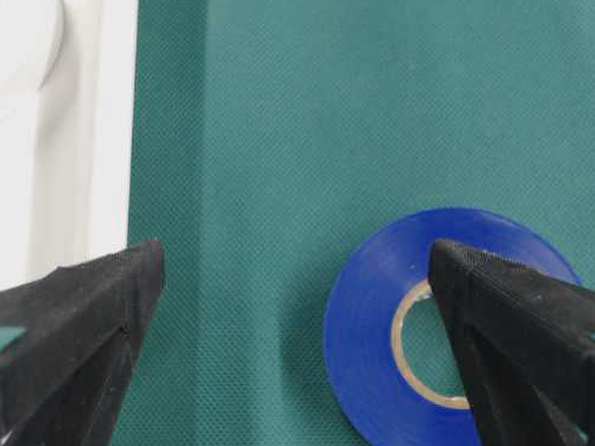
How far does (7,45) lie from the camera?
0.23 m

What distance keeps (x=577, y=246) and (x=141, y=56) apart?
0.15 metres

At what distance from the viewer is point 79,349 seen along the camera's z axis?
0.12 m

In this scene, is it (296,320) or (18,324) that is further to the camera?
(296,320)

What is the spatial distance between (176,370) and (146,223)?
0.05m

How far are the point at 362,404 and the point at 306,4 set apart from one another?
0.14 metres

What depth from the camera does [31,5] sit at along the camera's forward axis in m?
0.24

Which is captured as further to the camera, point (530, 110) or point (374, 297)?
point (530, 110)

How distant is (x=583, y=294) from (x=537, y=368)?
19 mm

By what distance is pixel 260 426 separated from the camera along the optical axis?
222 mm

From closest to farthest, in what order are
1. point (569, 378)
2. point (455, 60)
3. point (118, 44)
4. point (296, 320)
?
point (569, 378) < point (118, 44) < point (296, 320) < point (455, 60)

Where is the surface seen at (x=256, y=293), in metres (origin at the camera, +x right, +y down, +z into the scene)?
(-0.013, 0.022, 0.233)

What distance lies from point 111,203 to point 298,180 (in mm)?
66

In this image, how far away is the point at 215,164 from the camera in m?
0.24

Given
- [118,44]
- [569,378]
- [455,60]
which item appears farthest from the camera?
[455,60]

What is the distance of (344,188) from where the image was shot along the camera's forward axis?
241 mm

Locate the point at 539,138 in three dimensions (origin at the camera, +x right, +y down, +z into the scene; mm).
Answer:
(77, -27, 243)

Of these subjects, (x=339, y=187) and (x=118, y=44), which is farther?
(x=339, y=187)

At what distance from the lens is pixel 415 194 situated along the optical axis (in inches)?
9.43

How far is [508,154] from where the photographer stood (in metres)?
0.24

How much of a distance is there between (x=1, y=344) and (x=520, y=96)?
194 mm

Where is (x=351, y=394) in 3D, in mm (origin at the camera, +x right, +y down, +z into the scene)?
(15, 47, 207)

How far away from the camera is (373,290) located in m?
0.21
